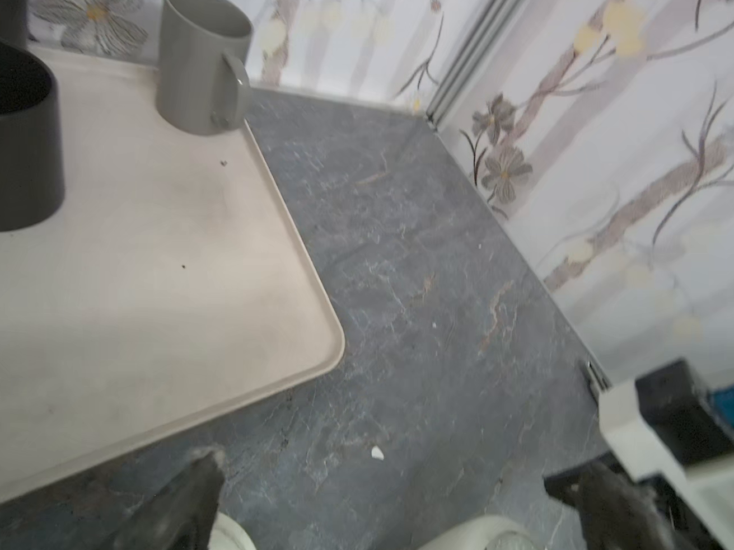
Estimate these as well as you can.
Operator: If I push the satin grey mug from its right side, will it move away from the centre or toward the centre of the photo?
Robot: away from the centre
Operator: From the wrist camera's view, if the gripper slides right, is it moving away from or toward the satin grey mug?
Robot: away from
